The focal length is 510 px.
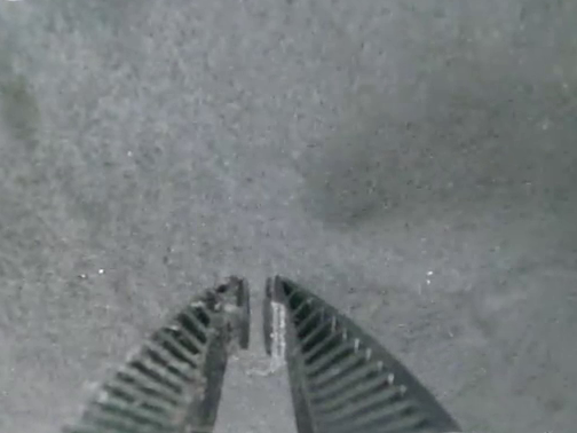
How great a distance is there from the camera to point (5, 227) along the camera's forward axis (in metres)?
0.146

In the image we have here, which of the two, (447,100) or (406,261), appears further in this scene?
(406,261)

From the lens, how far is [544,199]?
0.133 metres

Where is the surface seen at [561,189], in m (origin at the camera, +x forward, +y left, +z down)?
(0.132, -0.070, -0.007)

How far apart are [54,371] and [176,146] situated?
0.092 metres

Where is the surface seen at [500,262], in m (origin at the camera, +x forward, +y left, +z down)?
(0.143, -0.059, 0.013)

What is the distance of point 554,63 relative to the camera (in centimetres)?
11.8

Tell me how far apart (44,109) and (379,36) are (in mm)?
83

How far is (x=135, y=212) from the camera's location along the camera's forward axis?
14.2 cm

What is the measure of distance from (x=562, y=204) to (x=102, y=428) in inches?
4.69

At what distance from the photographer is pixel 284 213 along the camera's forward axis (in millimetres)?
139

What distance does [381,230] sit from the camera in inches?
5.52

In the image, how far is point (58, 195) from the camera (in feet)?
0.462

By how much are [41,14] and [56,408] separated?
127 mm

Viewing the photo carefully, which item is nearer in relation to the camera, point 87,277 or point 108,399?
point 108,399

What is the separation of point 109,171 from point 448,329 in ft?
0.351

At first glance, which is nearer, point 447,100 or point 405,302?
point 447,100

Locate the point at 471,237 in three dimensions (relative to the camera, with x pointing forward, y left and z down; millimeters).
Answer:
(140, -50, 6)

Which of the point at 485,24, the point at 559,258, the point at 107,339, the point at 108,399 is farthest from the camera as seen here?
the point at 107,339

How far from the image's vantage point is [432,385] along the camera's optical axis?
0.540ft

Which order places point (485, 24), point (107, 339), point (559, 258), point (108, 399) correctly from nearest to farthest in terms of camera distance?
1. point (108, 399)
2. point (485, 24)
3. point (559, 258)
4. point (107, 339)

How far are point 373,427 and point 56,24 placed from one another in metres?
0.110

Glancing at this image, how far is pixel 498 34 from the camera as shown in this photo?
116 mm
